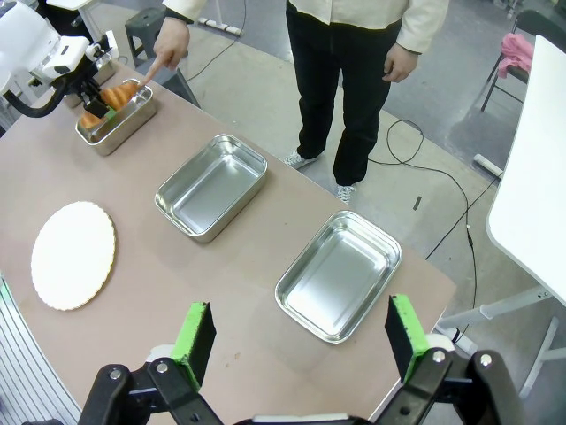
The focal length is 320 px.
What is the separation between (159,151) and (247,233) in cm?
27.1

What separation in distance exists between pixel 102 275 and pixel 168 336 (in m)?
0.17

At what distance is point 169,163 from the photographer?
2.011 ft

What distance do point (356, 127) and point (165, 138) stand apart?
74.8 cm

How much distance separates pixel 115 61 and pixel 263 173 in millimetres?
651

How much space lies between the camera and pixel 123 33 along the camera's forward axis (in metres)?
2.41

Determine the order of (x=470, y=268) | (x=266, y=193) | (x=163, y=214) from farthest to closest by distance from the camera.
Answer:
(x=470, y=268), (x=266, y=193), (x=163, y=214)

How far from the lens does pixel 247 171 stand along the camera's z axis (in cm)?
59.2

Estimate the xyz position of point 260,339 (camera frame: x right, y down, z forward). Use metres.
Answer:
(-0.036, 0.185, 0.466)

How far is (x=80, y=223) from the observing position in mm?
552

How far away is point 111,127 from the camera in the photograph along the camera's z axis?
26.37 inches

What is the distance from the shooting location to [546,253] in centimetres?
50.5

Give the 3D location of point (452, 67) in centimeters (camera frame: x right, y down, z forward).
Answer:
(128.0, -114.6, 200.3)

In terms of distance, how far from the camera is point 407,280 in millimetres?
497

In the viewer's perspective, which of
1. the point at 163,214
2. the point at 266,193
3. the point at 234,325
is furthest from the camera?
the point at 266,193

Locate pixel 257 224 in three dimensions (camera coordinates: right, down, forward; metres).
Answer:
(-0.044, 0.009, 0.547)

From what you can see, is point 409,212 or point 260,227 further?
point 409,212

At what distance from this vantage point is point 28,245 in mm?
547

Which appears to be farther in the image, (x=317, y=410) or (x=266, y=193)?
(x=266, y=193)

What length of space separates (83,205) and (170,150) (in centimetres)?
21.7

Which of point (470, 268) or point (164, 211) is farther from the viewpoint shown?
point (470, 268)

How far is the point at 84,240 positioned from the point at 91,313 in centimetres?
14.4

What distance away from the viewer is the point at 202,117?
0.66m
